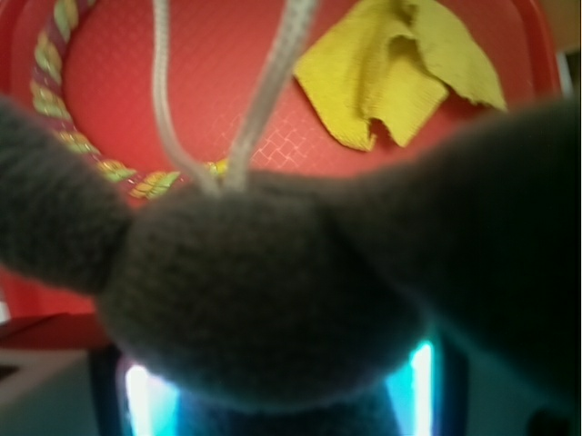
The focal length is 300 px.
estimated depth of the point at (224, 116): 19.2 cm
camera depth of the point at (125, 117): 18.8 cm
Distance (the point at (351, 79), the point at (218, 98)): 8.4 cm
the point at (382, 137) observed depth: 19.9 cm
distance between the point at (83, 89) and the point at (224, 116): 9.3 cm
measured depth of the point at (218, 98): 19.0 cm
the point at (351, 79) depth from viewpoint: 18.2 cm
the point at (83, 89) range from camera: 18.3 cm
